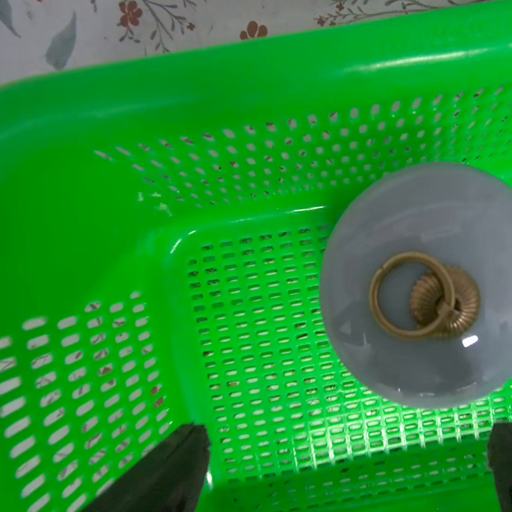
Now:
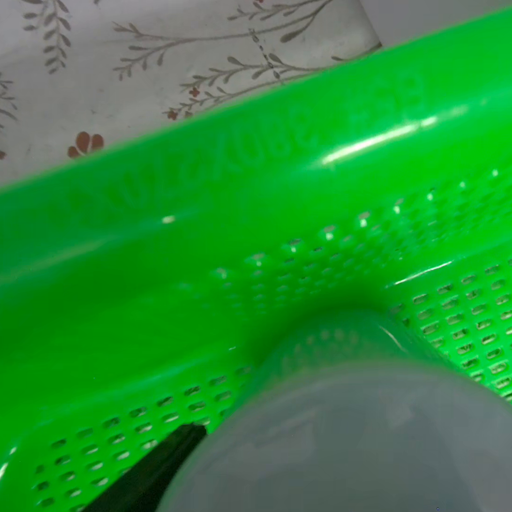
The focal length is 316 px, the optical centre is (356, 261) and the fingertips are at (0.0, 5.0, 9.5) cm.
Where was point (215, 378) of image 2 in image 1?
[321, 225]
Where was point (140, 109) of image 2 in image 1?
[297, 12]
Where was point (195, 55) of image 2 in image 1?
out of view
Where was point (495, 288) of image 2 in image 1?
out of view
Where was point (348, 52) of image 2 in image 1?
out of view
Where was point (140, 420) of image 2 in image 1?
[265, 243]
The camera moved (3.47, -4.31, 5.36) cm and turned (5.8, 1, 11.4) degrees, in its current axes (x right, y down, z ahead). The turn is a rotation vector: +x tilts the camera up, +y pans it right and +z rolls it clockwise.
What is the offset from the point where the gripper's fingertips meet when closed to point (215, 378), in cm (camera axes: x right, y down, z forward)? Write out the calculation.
In image 1: (321, 225)
Lens distortion: small, but non-square pixels can throw off triangulation
Estimated depth ≈ 13.2 cm
Right of the camera ≈ -5.9 cm
Down from the camera ≈ 4.6 cm
Offset = (right, down, depth) − fingertips = (-5.9, 4.6, 13.2) − (0.0, 5.0, 9.5) = (-5.9, -0.4, 3.7) cm
Is that point where the fingertips would close? no
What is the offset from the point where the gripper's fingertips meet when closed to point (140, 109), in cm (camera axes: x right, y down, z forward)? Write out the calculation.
In image 1: (297, 12)
Lens distortion: small
Without the rotation = (297, 12) rotated by (-5.8, -1, -11.4) degrees = (253, 75)
Shift in x = 253 − 140 = 113 px
Pixels from centre = 253 − 356 = -103 px
Depth = (focal length × move right − pixels from centre × move ahead) ÷ shift = (316 × 3.47 − (-103) × 5.36) ÷ 113 = (1096.52 − (-552.08)) ÷ 113 = 1648.6 ÷ 113 = 14.6 cm
Right of the camera ≈ -10.0 cm
Down from the camera ≈ -6.6 cm
Offset = (right, down, depth) − fingertips = (-10.0, -6.6, 14.6) − (0.0, 5.0, 9.5) = (-10.0, -11.6, 5.1) cm
Is that point where the fingertips would close? no
